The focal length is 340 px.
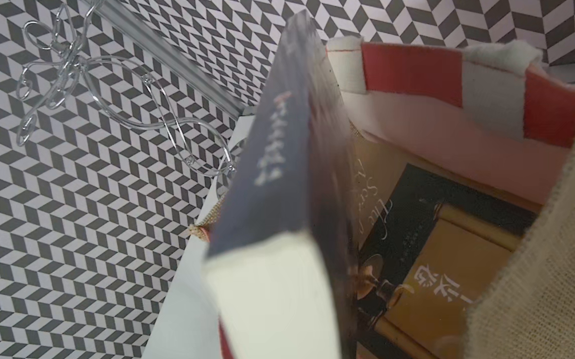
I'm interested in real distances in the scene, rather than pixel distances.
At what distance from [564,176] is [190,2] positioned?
553 millimetres

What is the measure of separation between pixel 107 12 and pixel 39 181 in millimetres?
303

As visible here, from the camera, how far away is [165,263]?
0.744 m

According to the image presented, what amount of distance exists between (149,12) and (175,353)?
0.563 m

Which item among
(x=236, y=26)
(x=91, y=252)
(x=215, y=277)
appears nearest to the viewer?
(x=215, y=277)

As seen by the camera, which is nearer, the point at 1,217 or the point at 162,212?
the point at 1,217

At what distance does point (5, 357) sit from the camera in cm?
56.0

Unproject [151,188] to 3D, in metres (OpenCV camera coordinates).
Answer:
(-0.288, 0.023, 0.715)

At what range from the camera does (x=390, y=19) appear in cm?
40.8

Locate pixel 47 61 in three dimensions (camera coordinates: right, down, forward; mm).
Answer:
(-400, -179, 583)

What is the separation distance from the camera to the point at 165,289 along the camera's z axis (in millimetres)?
743

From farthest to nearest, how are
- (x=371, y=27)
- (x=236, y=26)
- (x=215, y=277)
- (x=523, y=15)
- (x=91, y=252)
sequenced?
(x=91, y=252), (x=236, y=26), (x=371, y=27), (x=523, y=15), (x=215, y=277)

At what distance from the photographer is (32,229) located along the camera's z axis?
579 millimetres

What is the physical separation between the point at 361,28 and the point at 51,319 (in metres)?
0.699

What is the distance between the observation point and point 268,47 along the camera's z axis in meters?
0.561

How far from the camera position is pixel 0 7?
542mm

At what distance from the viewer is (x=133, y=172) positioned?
69.0cm

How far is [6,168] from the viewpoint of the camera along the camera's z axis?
552 millimetres

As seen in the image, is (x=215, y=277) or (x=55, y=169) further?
(x=55, y=169)

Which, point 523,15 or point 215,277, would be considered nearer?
point 215,277

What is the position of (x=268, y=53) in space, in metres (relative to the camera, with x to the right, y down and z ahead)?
(-0.030, -0.186, 0.577)

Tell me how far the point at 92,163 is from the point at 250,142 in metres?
0.668

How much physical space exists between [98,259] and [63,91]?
29.4 centimetres
